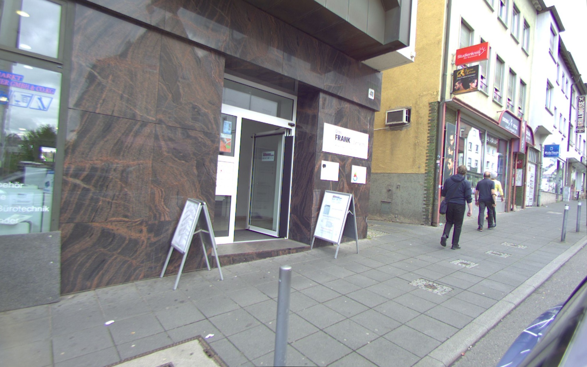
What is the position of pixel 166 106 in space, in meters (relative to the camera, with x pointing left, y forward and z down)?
(1.59, 3.93, -0.91)

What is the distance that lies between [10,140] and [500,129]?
14.9 metres

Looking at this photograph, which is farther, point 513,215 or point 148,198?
point 513,215

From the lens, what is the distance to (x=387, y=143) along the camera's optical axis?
10.1 m

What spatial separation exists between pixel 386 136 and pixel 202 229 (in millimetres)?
6627

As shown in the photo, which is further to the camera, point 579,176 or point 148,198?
point 579,176

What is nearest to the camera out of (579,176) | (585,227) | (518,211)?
(585,227)

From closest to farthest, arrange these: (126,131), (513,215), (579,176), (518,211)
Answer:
1. (126,131)
2. (513,215)
3. (518,211)
4. (579,176)

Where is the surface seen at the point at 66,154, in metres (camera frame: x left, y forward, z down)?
(2.44, 3.31, -0.27)

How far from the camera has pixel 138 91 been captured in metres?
3.71

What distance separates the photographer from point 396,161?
32.1ft

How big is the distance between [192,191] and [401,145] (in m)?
7.45

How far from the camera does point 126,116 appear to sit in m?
3.64

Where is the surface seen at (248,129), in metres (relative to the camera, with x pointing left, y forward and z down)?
(1.24, 9.18, -1.47)

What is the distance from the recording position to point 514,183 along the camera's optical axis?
13.9 metres

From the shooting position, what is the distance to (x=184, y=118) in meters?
4.08

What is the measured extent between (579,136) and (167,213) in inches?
1325

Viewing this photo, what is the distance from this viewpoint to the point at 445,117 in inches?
361

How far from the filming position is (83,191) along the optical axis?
11.2 feet

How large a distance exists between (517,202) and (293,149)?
12915 millimetres

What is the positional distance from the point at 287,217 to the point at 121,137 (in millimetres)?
3411

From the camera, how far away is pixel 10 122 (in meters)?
4.47

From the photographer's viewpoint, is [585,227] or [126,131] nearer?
[126,131]
